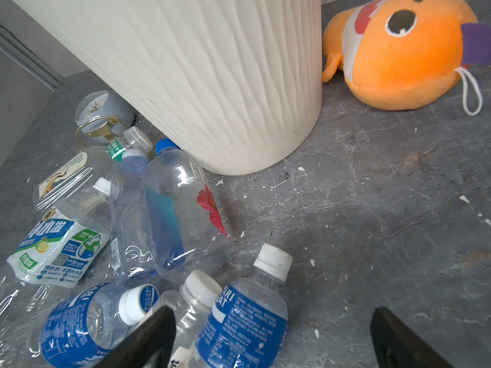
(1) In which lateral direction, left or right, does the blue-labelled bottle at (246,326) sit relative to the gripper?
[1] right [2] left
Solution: 2
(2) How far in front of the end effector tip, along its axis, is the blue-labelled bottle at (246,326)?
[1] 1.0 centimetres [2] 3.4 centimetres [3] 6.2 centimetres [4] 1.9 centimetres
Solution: 2
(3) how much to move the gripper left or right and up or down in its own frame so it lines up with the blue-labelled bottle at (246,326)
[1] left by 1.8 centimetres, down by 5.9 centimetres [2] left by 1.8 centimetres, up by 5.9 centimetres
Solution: 1
